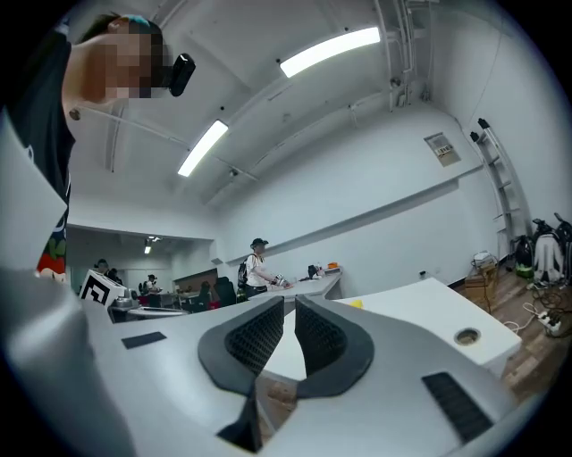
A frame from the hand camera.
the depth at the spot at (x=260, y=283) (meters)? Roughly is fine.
Maybe 1.8 m.
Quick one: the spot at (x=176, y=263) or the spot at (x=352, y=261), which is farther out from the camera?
Probably the spot at (x=176, y=263).
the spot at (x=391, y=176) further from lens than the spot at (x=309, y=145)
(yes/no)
No.
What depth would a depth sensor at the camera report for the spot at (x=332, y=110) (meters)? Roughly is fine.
Looks like 1.7 m.
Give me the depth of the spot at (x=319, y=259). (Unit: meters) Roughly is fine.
Close to 2.2 m.
